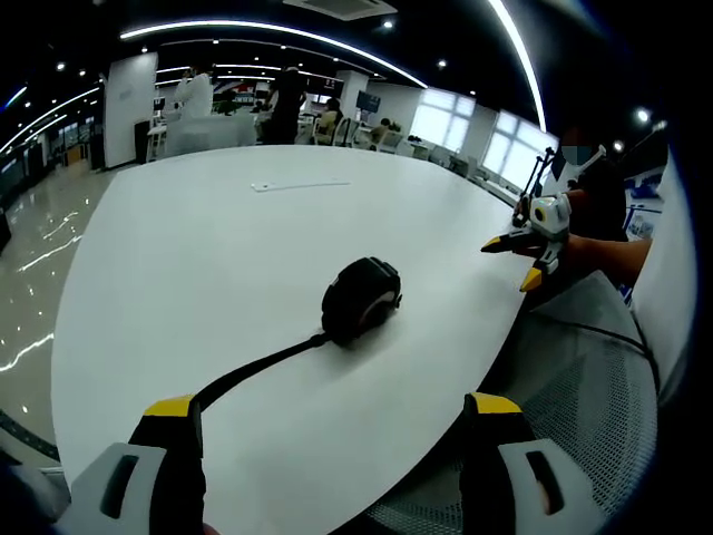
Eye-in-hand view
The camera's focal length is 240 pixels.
far object the spot at pixel column 272, row 217 vs the spot at pixel column 380, row 94: spot at pixel column 380, row 94
camera range to the spot at pixel column 386, row 206 (centimeters): 59.1
foreground pick, the spot at pixel column 248, row 103 vs the spot at pixel column 290, row 211: spot at pixel column 290, row 211
the spot at pixel column 251, row 401 depth value (centimeters): 18.5
the spot at pixel column 372, row 444 depth estimate (centimeters): 17.6
Distance (the spot at pixel column 290, row 211, the spot at pixel column 251, row 401) (centimeters): 38.0
point-to-point distance the spot at pixel column 386, row 206–the spot at pixel column 372, row 444 (centimeters): 54.8
dist the spot at pixel column 272, row 217 to the spot at pixel column 380, row 94 (centimeters): 811.0
